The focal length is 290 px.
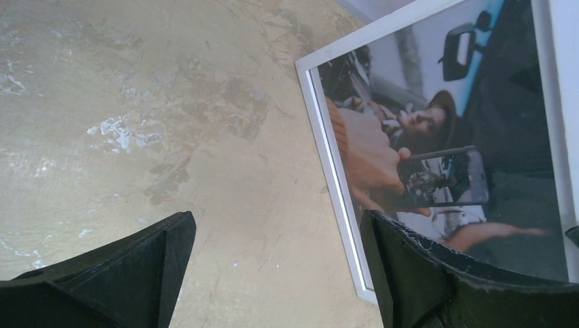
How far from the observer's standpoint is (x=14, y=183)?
29.9cm

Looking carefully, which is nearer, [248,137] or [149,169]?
[149,169]

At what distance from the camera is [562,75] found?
0.818 ft

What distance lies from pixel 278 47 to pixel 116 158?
285 mm

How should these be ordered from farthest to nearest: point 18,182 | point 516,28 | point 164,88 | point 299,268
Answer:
1. point 299,268
2. point 164,88
3. point 18,182
4. point 516,28

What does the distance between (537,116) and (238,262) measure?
15.38 inches

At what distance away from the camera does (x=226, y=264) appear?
1.368 ft

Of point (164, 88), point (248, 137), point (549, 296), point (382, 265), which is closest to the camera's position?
point (549, 296)

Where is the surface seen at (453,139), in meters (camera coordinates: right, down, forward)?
(0.180, -0.031, 0.330)

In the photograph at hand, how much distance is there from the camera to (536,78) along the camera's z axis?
0.856 ft

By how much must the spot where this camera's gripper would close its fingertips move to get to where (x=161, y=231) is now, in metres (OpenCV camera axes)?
(-0.042, 0.000, -0.038)

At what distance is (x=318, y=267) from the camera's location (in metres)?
0.502

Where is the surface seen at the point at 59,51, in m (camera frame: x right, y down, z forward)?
(-0.258, -0.127, 0.319)

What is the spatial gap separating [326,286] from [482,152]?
334 millimetres

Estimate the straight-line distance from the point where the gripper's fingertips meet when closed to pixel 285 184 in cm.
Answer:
32.1

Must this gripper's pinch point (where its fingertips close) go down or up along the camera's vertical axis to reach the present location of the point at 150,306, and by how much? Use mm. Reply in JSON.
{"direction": "down", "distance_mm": 24}

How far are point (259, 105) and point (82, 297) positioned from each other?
0.397 m

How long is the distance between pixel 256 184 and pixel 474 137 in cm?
28.8

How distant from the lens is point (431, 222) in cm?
37.9

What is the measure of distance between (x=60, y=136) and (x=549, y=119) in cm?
49.2

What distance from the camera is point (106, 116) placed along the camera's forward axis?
0.342 meters

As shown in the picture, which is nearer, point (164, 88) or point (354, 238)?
point (164, 88)

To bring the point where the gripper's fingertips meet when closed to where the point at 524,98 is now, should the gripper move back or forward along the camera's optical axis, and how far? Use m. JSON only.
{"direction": "forward", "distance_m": 0.123}

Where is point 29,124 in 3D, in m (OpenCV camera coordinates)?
(-0.279, -0.044, 0.306)

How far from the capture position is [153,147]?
1.210 feet

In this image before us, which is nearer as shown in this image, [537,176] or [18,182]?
[537,176]

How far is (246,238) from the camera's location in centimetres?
43.3
